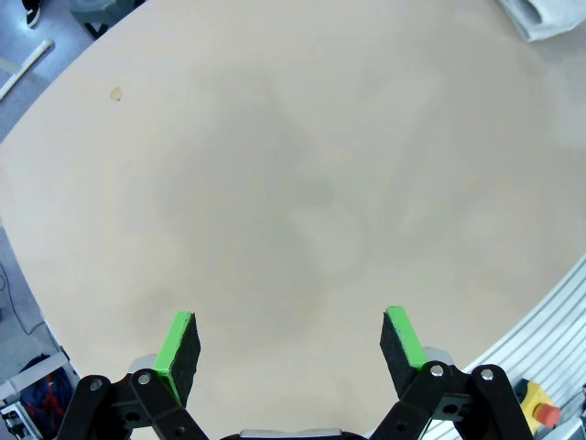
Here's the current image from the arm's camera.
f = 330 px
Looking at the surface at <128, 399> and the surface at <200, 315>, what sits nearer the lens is the surface at <128, 399>.
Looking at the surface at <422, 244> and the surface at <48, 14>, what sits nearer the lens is the surface at <422, 244>.
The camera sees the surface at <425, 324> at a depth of 324 millimeters.
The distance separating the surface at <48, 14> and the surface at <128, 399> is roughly 2126 millimeters.
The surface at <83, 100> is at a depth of 337 millimeters.
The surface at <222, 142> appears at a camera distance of 330 millimeters.
